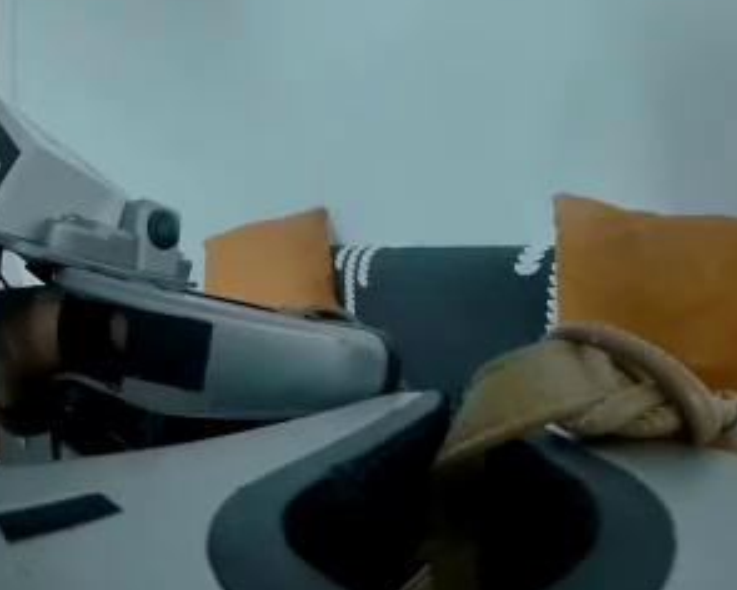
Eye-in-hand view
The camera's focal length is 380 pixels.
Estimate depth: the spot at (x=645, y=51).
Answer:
Maybe 335 mm.
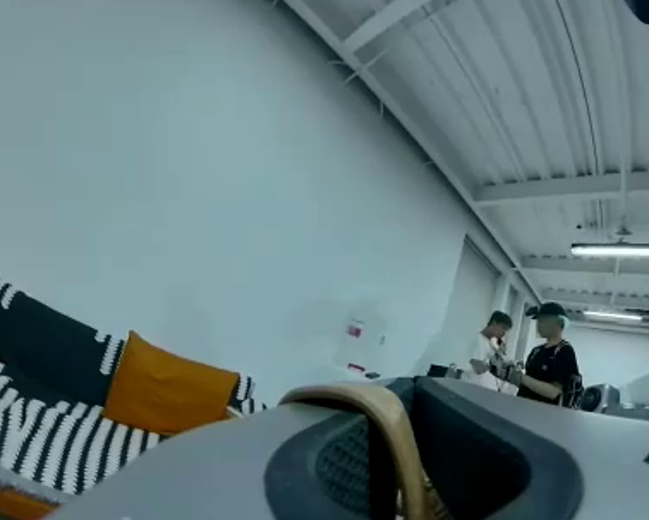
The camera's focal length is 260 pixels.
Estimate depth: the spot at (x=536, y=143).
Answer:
Maybe 1629 mm.
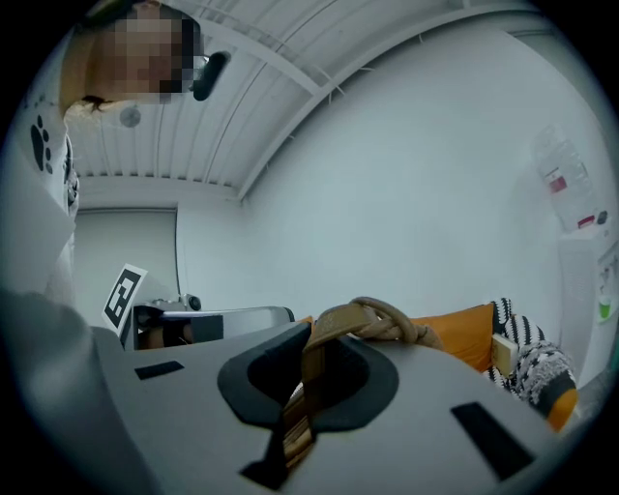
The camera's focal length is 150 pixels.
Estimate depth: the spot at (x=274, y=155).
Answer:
Maybe 1892 mm.
